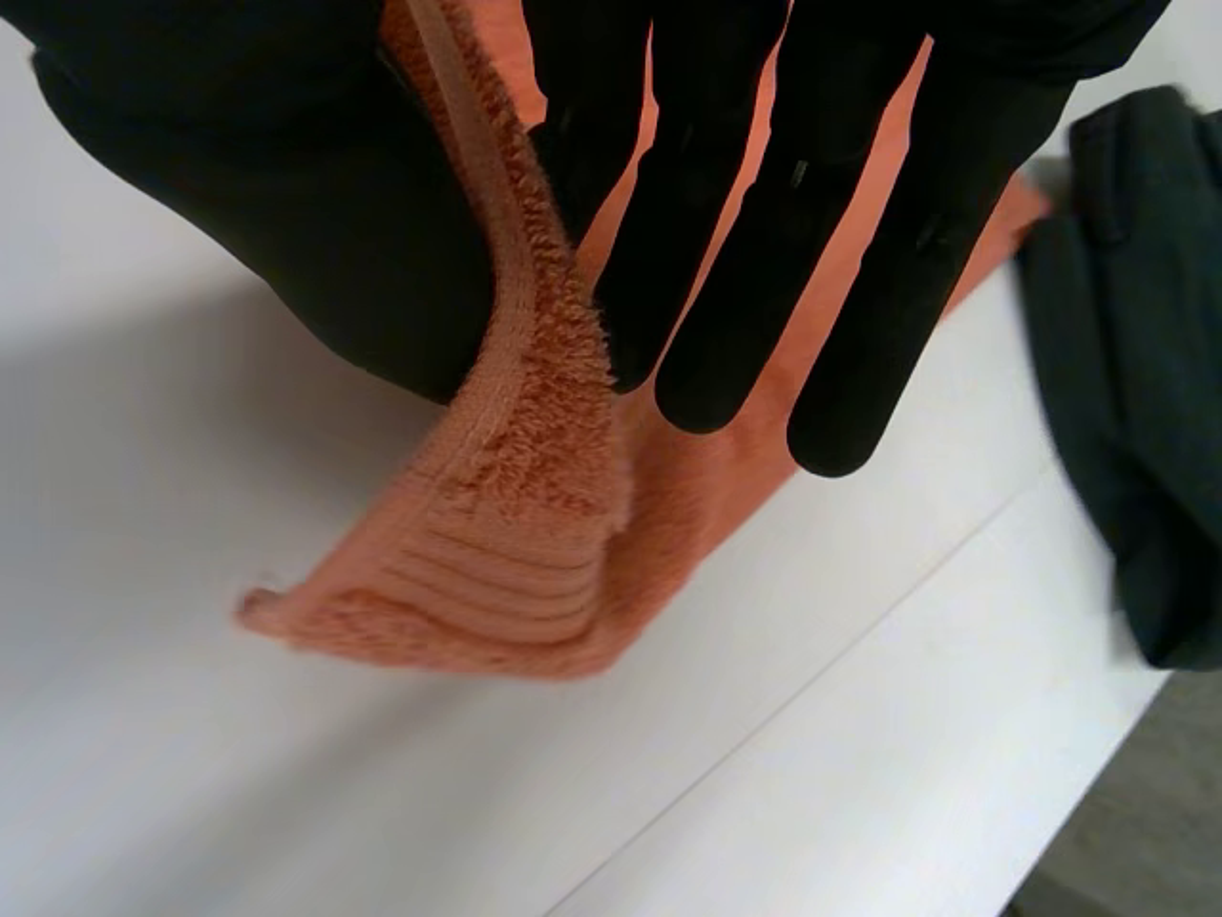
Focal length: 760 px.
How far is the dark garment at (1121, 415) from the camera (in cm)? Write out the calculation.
Physical span ≈ 21.2 cm
Edges: (1121, 100), (1121, 604)
Span in the image = 604 - 100 = 504 px
Distance = focal length * physical span / span in the image = 760 * 21.2 / 504 = 32.0 cm
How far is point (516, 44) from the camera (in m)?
0.221
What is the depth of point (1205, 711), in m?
0.849
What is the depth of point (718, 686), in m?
0.238
